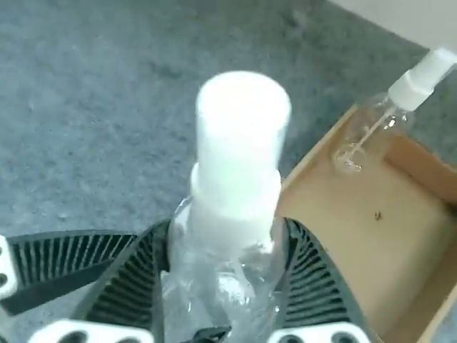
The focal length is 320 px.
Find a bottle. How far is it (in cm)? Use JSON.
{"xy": [384, 117], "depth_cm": 23.4}
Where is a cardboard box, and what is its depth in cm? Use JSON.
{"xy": [384, 223], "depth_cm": 29.9}
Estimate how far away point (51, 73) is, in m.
0.36
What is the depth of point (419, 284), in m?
0.28
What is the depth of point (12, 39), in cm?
37.7
